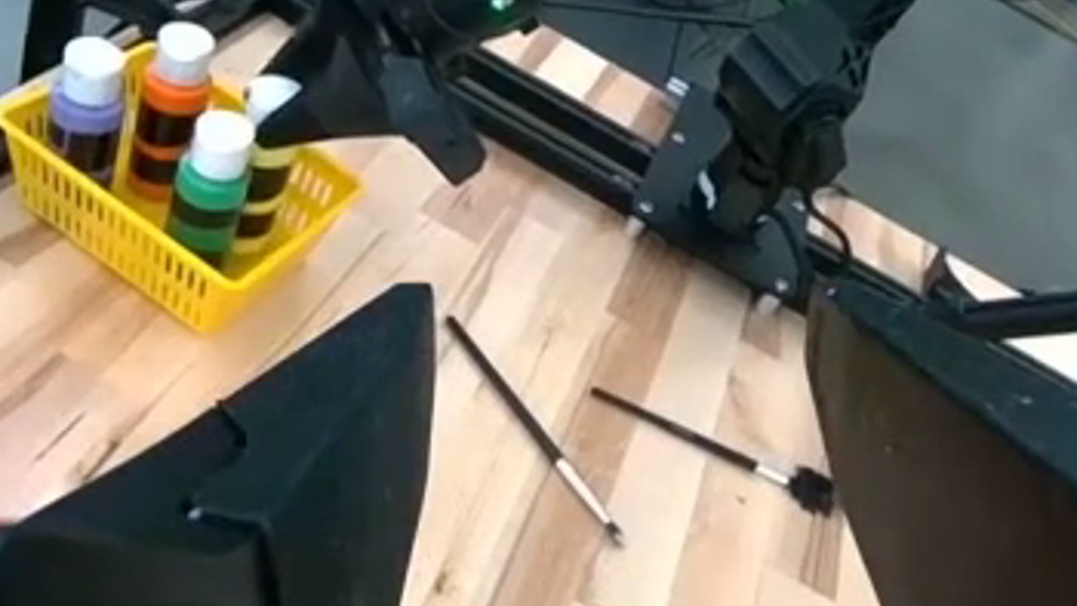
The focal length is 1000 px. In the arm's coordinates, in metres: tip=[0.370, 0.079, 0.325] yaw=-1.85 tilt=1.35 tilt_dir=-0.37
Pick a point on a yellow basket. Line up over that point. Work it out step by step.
Yellow basket: at (106, 223)
Where the gripper would land: below the picture
Offset right in the picture ≈ -0.130 m
Offset up in the picture ≈ 0.298 m
Picture right, in the arm's axes = (cos(yaw), sin(yaw)) = (cos(-1.85), sin(-1.85)) = (-0.276, -0.961)
Picture up, in the arm's axes = (-sin(yaw), cos(yaw)) = (0.961, -0.276)
Move = offset right · picture right + offset up · picture up = -0.130 · (-0.276, -0.961) + 0.298 · (0.961, -0.276) = (0.322, 0.043) m
New position = tip + move = (0.370, 0.079) + (0.322, 0.043) = (0.692, 0.122) m
Length of the move = √(0.322² + 0.043²) = 0.325 m
Lined up already (within 0.02 m)? 0.325 ≥ 0.02, so no
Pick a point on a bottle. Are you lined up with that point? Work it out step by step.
Bottle: at (176, 90)
Where the gripper would land: below the picture
Offset right in the picture ≈ -0.123 m
Offset up in the picture ≈ 0.359 m
Picture right, in the arm's axes = (cos(yaw), sin(yaw)) = (cos(-1.85), sin(-1.85)) = (-0.276, -0.961)
Picture up, in the arm's axes = (-sin(yaw), cos(yaw)) = (0.961, -0.276)
Move = offset right · picture right + offset up · picture up = -0.123 · (-0.276, -0.961) + 0.359 · (0.961, -0.276) = (0.379, 0.019) m
New position = tip + move = (0.370, 0.079) + (0.379, 0.019) = (0.749, 0.098) m
Length of the move = √(0.379² + 0.019²) = 0.379 m
Lined up (within 0.02 m)? 0.379 ≥ 0.02, so no
